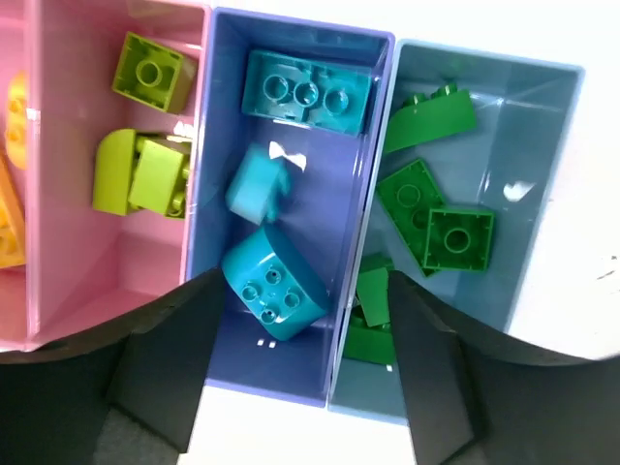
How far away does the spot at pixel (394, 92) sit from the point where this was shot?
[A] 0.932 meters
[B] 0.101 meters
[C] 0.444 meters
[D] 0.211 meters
D
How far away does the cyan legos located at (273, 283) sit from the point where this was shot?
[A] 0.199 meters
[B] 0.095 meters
A
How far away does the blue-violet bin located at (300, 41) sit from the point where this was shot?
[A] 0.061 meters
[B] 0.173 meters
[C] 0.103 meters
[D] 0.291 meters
B
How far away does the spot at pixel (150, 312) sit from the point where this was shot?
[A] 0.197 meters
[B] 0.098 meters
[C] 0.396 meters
B
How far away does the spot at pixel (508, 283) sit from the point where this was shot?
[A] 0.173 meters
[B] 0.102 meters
A
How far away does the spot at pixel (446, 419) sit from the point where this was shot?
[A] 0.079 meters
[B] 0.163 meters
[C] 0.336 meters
A
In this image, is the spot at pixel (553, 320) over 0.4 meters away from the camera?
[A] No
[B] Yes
A
